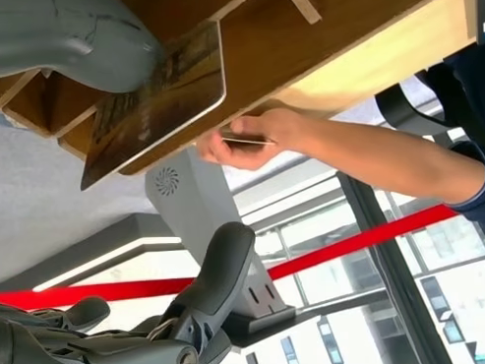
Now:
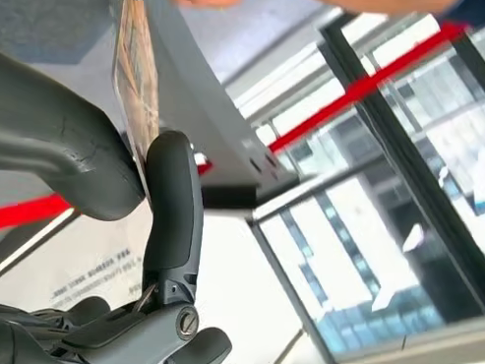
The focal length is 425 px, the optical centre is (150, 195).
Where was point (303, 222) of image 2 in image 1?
[296, 337]
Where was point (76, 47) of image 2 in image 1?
hidden
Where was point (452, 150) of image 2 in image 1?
[457, 293]
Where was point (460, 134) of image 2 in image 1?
[469, 280]
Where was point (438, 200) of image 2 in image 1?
[433, 345]
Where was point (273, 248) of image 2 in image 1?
[261, 357]
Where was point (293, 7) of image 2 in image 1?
hidden
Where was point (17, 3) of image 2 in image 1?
hidden
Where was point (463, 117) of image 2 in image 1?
[473, 266]
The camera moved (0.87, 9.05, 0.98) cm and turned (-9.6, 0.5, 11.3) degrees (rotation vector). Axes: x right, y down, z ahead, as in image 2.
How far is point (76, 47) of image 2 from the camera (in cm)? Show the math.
Same point in image 1: hidden, so can't triangulate
Depth by eye ≈ 195.7 cm
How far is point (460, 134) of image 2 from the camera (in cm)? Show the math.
Same point in image 1: (469, 280)
Lens distortion: too large to triangulate
Depth by eye ≈ 311.3 cm
